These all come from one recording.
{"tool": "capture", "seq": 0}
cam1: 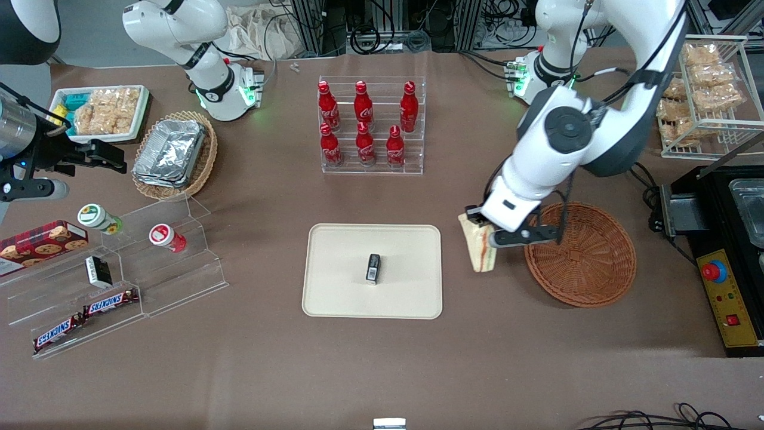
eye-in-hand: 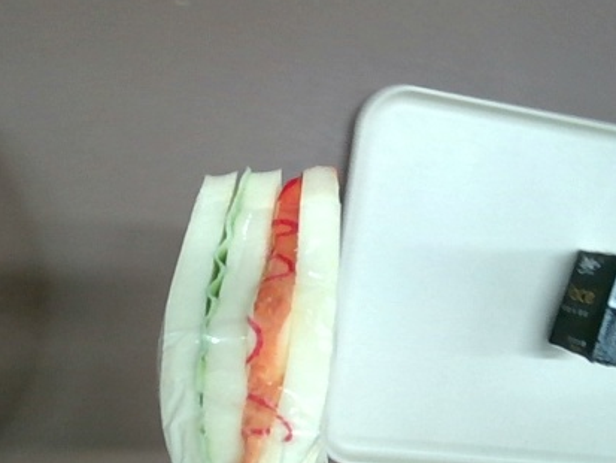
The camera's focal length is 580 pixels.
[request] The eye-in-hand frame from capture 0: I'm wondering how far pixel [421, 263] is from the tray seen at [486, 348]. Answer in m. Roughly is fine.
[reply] About 0.08 meters.
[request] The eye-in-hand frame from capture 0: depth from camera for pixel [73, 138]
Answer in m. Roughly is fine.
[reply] 0.37 meters from the camera.
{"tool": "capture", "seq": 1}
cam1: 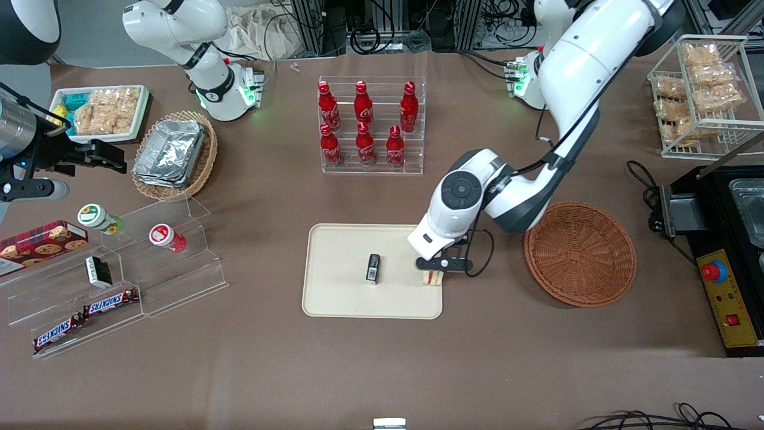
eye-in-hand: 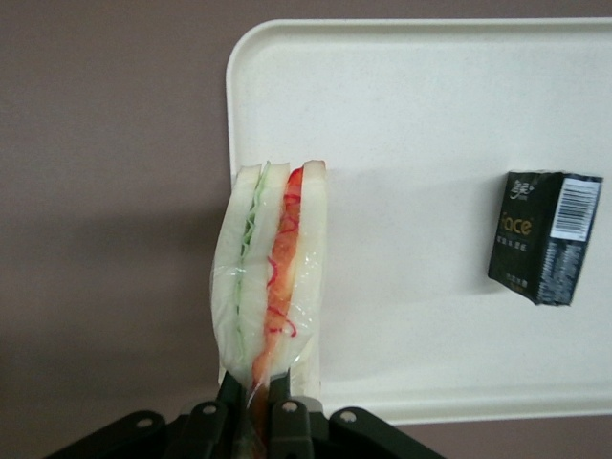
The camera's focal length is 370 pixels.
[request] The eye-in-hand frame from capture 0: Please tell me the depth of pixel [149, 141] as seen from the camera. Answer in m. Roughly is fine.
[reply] I'd say 0.38 meters.
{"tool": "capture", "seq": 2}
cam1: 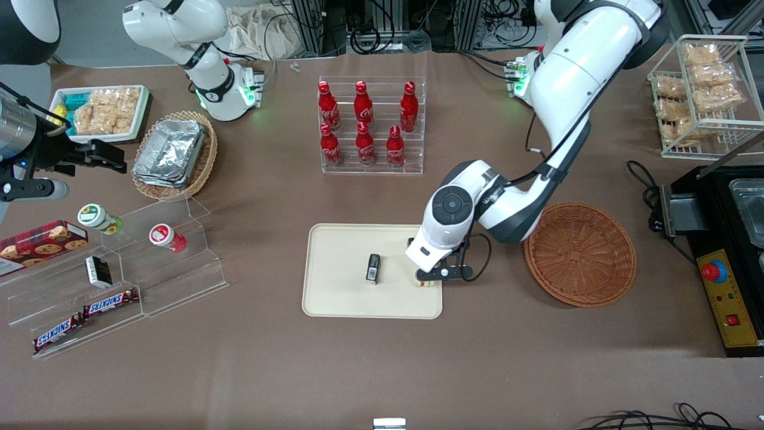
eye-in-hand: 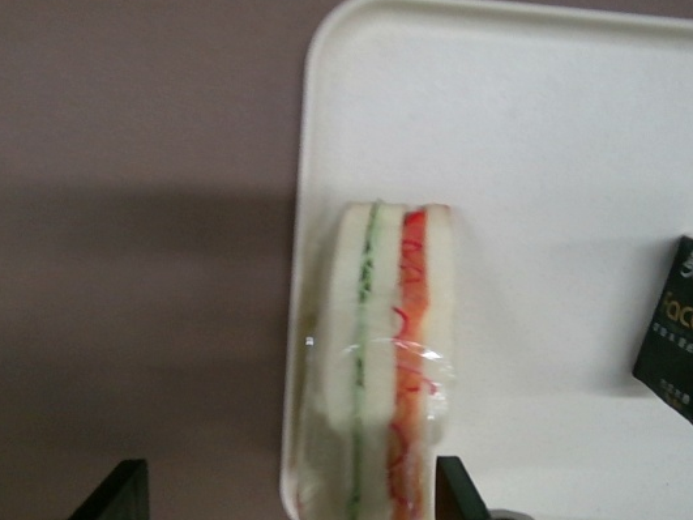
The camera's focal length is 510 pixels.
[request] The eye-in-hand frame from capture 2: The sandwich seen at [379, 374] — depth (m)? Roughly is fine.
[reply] Approximately 0.16 meters.
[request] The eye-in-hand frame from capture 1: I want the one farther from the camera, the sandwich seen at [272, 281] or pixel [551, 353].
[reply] I think pixel [551, 353].
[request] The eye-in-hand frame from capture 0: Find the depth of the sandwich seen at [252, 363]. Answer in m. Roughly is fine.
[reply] Close to 0.14 meters.
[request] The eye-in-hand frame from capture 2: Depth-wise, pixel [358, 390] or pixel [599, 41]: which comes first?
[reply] Pixel [358, 390] is the nearer one.
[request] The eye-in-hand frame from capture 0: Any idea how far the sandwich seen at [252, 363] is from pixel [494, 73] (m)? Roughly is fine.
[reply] That's roughly 0.34 meters.
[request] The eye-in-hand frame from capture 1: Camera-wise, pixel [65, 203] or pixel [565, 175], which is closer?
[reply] Pixel [565, 175] is closer to the camera.
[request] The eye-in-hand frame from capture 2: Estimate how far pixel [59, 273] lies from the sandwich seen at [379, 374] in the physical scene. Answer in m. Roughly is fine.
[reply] They're about 0.18 meters apart.
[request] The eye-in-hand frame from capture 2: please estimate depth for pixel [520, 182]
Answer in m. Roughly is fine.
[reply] Close to 0.23 meters.
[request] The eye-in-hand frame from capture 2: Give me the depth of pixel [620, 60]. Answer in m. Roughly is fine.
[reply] Pixel [620, 60] sits about 0.22 meters away.
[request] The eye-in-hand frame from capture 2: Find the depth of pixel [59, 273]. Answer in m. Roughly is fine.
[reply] Somewhere near 0.25 meters.
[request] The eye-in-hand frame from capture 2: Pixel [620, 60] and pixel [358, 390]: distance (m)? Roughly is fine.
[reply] 0.18 meters
